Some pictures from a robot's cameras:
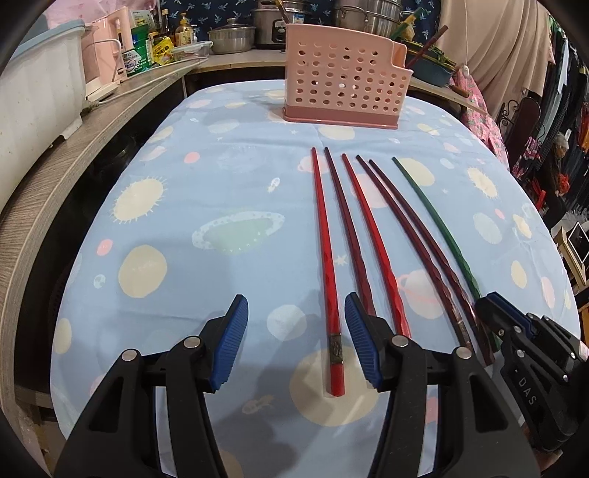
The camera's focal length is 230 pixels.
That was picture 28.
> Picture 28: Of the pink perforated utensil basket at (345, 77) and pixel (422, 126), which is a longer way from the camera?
Pixel (422, 126)
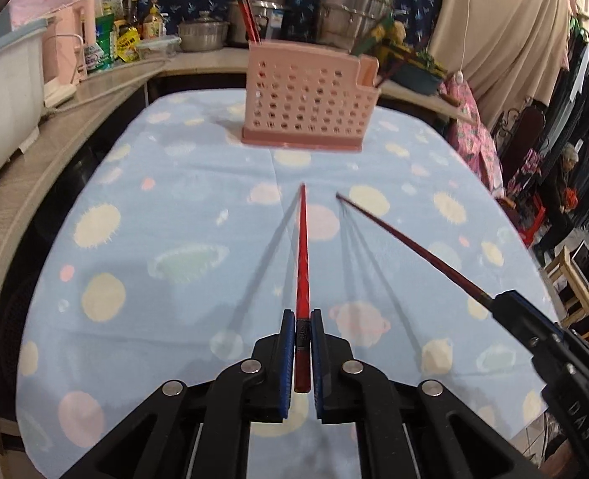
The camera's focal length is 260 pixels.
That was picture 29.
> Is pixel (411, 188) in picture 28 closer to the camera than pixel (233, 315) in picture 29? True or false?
False
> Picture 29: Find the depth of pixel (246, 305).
Around 19.4 centimetres
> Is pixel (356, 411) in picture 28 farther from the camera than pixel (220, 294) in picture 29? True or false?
False
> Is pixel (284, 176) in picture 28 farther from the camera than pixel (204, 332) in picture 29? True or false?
True
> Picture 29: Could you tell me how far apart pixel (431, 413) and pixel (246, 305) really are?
Around 16.2 centimetres
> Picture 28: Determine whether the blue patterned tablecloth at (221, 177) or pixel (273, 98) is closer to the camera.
The blue patterned tablecloth at (221, 177)
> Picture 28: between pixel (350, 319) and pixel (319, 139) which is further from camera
Pixel (319, 139)
